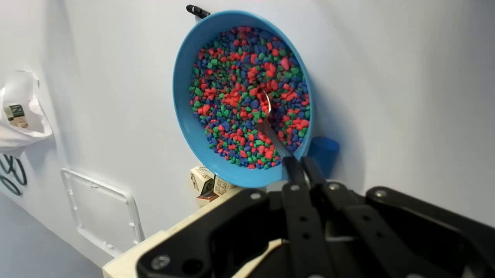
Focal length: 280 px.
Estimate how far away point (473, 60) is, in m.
0.217
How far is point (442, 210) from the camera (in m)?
0.109
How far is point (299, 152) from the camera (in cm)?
27.7
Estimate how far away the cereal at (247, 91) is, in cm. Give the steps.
True span ≈ 15.1 cm
Opposite edges: (220, 34), (280, 161)
Apparent span = √((280 - 220)² + (161 - 34)²) = 140 px
Distance from the camera = focal length × true span / apparent span = 280 × 15.1 / 140 = 30.2 cm
